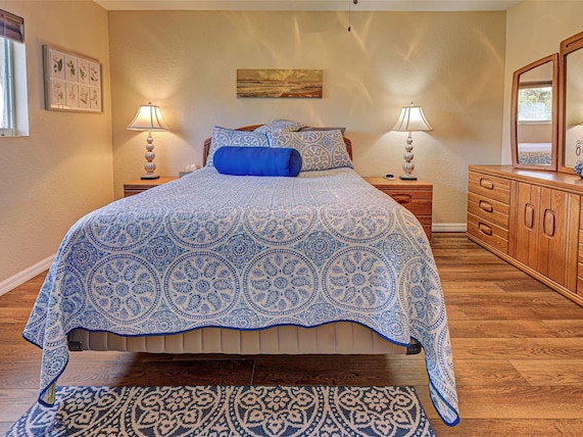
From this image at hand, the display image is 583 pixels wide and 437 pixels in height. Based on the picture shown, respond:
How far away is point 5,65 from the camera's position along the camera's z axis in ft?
10.6

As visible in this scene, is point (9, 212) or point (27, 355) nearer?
point (27, 355)

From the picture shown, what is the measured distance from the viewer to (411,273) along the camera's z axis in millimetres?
1737

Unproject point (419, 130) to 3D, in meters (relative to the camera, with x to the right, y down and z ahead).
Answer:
(1.15, -0.80, 4.40)

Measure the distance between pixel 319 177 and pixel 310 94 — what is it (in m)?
1.61

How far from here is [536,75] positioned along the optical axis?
3922 mm

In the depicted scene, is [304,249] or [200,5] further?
[200,5]

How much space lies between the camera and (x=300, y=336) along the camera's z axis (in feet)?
5.91

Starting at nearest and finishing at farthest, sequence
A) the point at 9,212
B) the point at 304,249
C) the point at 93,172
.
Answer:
the point at 304,249 < the point at 9,212 < the point at 93,172

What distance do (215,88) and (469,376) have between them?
11.8ft

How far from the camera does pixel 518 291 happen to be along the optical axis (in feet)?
10.1

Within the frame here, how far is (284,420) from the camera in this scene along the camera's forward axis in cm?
171

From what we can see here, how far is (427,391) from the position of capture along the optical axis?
6.22ft

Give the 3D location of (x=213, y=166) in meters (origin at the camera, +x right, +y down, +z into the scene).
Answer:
(-0.60, -0.40, 3.80)

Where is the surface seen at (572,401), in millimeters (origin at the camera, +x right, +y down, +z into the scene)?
(1037, 677, 1784)

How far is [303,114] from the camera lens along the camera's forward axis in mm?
4682

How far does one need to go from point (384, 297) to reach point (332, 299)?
0.18 meters

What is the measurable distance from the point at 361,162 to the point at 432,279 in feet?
10.4

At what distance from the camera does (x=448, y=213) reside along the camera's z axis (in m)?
4.90

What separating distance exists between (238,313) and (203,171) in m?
2.02

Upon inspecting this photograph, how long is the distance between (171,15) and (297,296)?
12.2ft

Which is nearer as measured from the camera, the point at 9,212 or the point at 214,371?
the point at 214,371

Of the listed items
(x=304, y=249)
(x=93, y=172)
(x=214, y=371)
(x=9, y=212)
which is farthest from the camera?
(x=93, y=172)
